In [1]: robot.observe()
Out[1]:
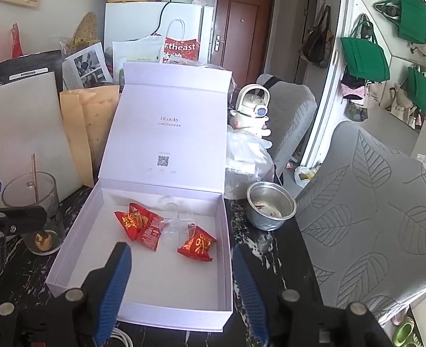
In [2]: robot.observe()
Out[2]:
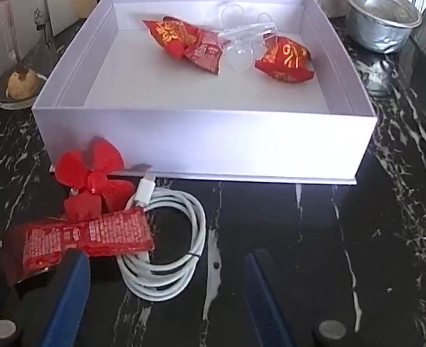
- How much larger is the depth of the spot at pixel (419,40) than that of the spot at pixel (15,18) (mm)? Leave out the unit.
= 271
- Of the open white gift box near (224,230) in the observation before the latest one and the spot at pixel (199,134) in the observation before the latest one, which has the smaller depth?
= open white gift box near (224,230) in the observation before the latest one
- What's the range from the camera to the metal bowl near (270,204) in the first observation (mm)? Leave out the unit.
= 484
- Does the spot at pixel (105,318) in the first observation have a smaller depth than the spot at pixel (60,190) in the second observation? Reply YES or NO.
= YES
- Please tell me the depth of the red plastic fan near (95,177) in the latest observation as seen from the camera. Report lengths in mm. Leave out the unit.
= 217
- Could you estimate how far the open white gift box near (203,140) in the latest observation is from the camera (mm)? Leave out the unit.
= 227
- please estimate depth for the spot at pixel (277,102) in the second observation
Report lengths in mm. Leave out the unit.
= 307
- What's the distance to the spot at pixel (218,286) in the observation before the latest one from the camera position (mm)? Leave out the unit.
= 316
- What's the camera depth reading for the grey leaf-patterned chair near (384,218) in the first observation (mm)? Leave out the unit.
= 387
